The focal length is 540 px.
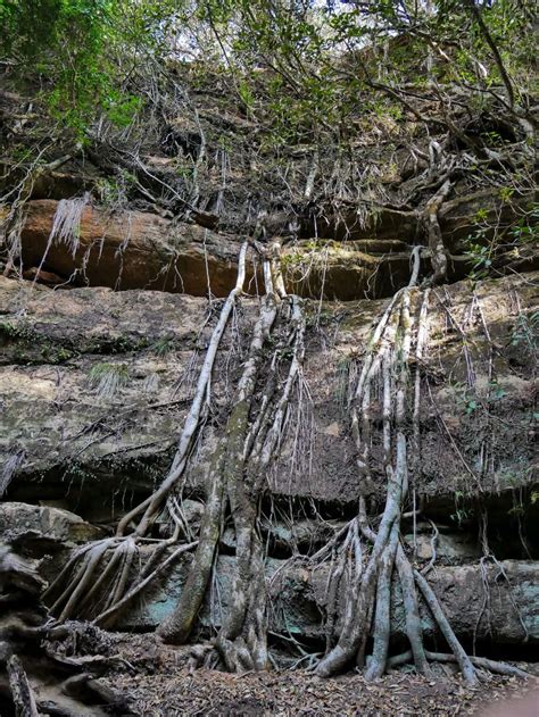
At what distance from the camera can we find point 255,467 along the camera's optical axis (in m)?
3.73

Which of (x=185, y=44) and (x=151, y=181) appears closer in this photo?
(x=151, y=181)

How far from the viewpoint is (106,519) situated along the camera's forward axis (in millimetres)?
3844

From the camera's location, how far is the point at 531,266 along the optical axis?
16.3ft

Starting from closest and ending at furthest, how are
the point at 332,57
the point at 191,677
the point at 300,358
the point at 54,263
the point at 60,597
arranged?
the point at 191,677 < the point at 60,597 < the point at 300,358 < the point at 54,263 < the point at 332,57

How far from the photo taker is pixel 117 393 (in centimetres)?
444

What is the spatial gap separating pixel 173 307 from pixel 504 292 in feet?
10.1

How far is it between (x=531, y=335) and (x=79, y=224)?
4335 millimetres

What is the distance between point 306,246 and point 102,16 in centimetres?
339

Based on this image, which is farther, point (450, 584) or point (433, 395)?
point (433, 395)

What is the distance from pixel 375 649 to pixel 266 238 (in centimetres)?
450

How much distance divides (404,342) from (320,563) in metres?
1.90

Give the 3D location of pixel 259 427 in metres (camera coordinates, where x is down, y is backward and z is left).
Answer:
(0.51, -3.99, 0.07)

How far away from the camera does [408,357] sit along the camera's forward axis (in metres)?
4.25

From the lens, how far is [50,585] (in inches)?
126

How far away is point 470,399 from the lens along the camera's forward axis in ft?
12.3

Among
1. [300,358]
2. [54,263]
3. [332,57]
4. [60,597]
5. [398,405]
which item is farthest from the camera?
[332,57]

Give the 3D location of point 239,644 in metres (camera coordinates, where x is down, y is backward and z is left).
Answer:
(1.52, -2.88, 0.16)

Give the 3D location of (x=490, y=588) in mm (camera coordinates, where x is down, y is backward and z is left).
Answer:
(1253, -2957, -1206)

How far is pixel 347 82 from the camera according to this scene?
4.96 meters

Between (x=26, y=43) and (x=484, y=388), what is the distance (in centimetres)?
581

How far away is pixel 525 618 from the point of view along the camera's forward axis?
9.36 feet
